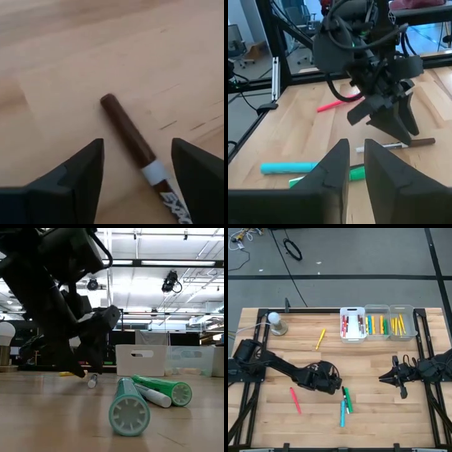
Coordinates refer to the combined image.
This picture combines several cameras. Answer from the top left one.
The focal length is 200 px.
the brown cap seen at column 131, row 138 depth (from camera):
0.121 metres.
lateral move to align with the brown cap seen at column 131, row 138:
Left: 0.004 metres.
